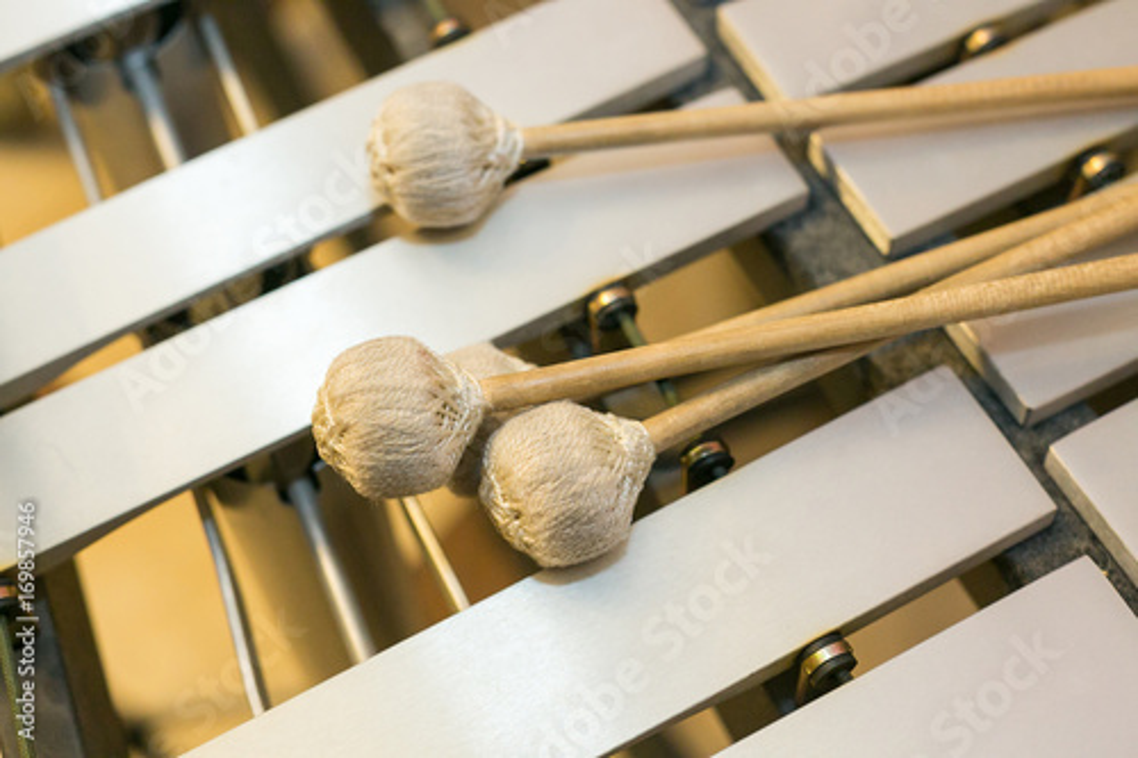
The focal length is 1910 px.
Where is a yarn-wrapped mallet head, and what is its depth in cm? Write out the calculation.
Position in the image: (397, 417)
Opposite edges: (312, 426), (485, 406)
Size in pixels = sqrt((485 - 312)^2 + (426 - 406)^2) = 174 px
True size: about 3.5 cm
Depth = focal length * true size / size in pixels = 1910 * 3.5 / 174 = 38.4 cm
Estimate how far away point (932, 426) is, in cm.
41.8
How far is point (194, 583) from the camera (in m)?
0.479
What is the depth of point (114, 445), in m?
0.426
